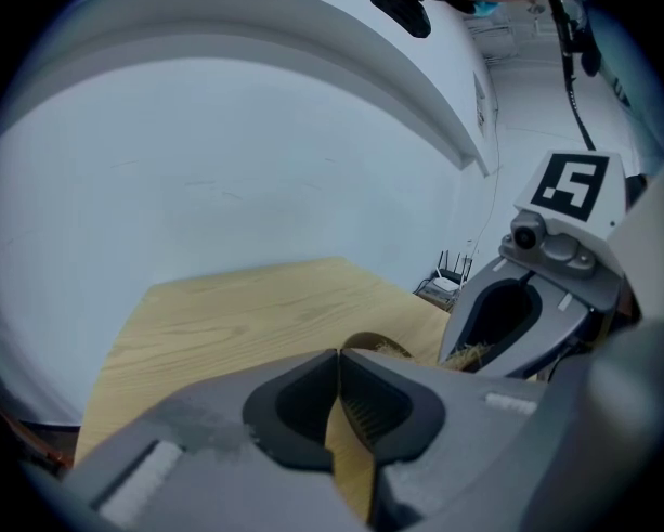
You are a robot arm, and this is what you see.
So how far away from us is the spot at (252, 280) in this picture? Round it. 0.37 m
How far apart, point to point, are the spot at (252, 280) and the spot at (223, 307)? Round it. 0.11 m
Estimate the distance between the camera and the spot at (340, 254). Round it. 0.59 m
Checking: how far is the spot at (282, 141) from the spot at (300, 197)? Round it. 0.16 m
The spot at (282, 141) or the spot at (223, 307), which one's closer? the spot at (223, 307)
does the spot at (194, 230) sit closer to the lens than the spot at (334, 128) does
True or false? true
